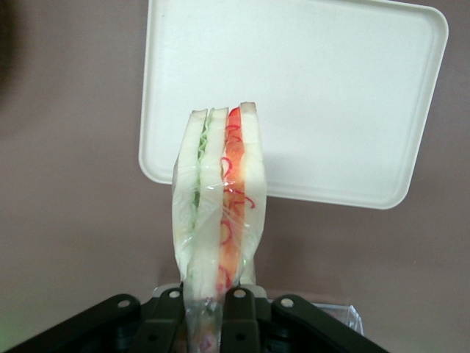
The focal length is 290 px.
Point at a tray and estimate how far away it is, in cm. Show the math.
Pixel: (338, 73)
Edge pixels: (145, 77), (427, 110)
Span in the image = √((427 - 145)² + (110 - 77)²) = 284 px
Actual span ≈ 38.2 cm
Depth = focal length · actual span / span in the image = 290 · 38.2 / 284 = 39.0 cm
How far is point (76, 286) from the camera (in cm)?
43.2
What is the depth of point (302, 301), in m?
0.110
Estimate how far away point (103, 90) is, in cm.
37.4
